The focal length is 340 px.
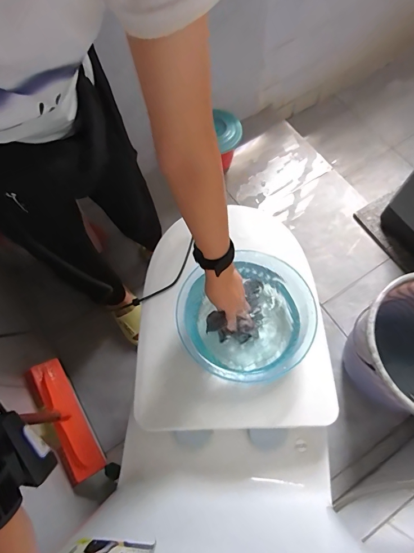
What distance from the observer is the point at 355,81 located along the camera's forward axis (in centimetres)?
168.9

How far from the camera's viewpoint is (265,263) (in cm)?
63.1

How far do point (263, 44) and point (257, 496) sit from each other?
1.31m

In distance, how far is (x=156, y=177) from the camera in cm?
108.3

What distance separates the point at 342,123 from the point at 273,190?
663mm

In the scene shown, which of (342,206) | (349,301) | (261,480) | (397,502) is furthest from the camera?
(342,206)

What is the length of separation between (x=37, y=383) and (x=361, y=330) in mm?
802

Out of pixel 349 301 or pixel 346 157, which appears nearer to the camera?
pixel 349 301

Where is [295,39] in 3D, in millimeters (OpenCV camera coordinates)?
(336, -896, 1285)

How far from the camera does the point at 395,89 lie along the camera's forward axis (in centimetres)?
171.8

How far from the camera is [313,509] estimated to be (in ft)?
1.79

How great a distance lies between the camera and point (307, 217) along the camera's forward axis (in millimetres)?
1246

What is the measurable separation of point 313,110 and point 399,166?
0.51m

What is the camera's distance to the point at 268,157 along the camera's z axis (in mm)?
1382

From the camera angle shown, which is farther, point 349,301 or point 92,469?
point 349,301

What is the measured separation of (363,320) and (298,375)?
381mm

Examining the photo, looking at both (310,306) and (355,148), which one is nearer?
(310,306)

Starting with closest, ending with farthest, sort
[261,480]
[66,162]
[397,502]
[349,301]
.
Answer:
[66,162]
[261,480]
[397,502]
[349,301]

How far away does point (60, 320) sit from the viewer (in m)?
1.24

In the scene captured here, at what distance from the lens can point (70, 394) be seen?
0.79 m

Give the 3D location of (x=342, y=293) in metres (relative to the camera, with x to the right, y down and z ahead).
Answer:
(0.458, 0.058, 1.149)

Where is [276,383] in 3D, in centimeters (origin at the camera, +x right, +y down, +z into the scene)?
(12.0, 18.5, 58.7)

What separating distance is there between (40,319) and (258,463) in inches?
36.93
